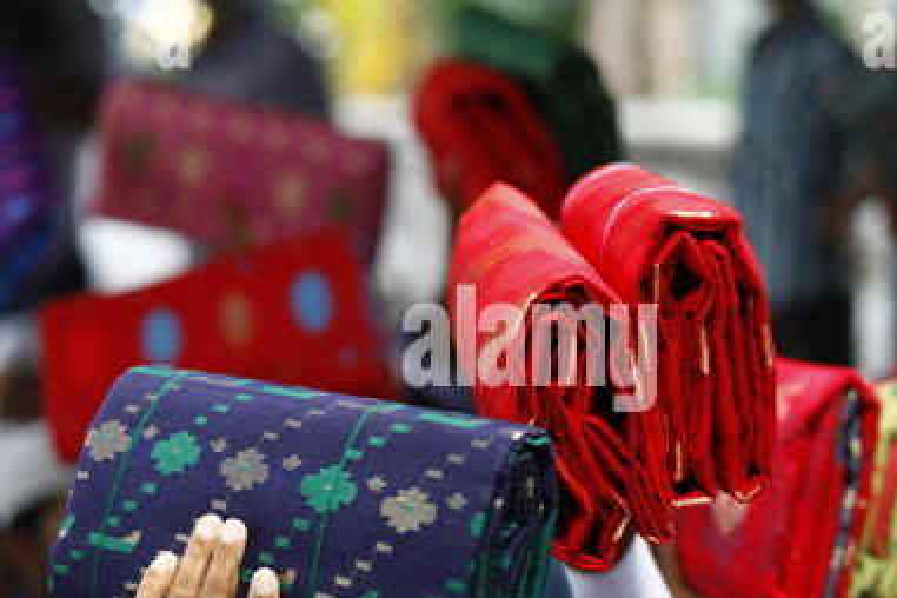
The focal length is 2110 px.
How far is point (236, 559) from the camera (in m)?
1.08
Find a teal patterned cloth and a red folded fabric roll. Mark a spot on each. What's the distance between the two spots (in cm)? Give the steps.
Teal patterned cloth: at (328, 523), depth ≈ 107.0 cm
Red folded fabric roll: at (577, 403), depth ≈ 109.7 cm
Gap across the image ≈ 14.1 cm
Depth gap = 109.7 - 107.0 = 2.7 cm
Straight-line distance = sqrt(gap across the image^2 + depth gap^2) = sqrt(14.1^2 + 2.7^2) = 14.4 cm
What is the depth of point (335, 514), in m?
1.07
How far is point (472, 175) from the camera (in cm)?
145.8
